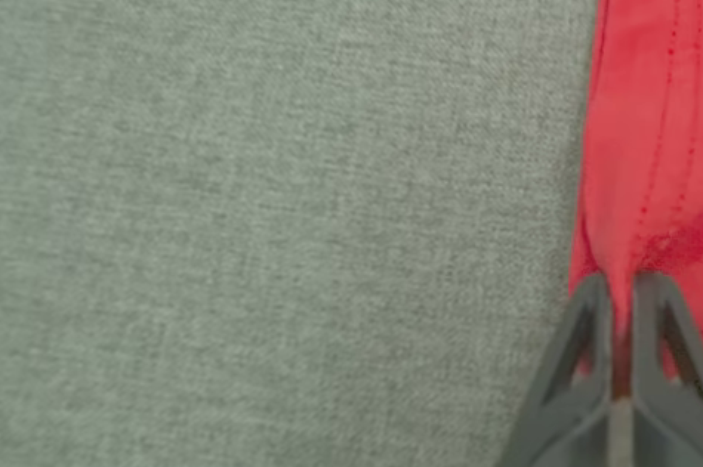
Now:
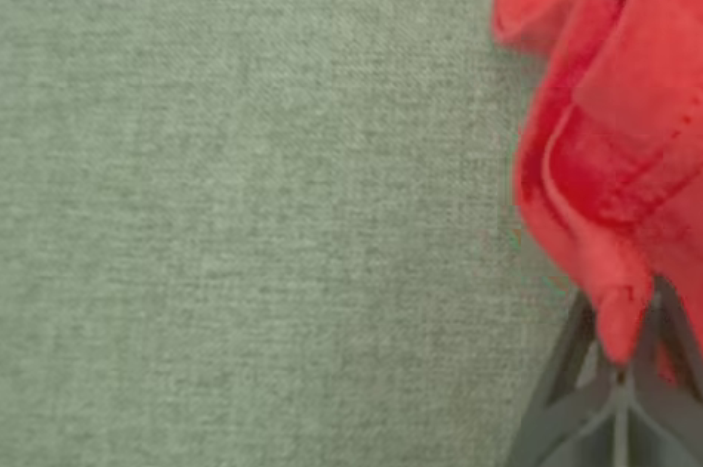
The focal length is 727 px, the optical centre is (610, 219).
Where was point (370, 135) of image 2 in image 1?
out of view
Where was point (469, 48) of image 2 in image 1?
out of view
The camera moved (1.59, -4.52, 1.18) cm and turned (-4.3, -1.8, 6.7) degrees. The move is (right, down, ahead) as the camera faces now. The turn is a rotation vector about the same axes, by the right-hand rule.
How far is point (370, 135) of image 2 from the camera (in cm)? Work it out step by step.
Match in image 1: out of view, so can't triangulate
Depth by eye ≈ 12.6 cm
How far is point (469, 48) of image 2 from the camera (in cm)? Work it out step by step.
Match in image 1: out of view, so can't triangulate
Depth by eye ≈ 13.2 cm
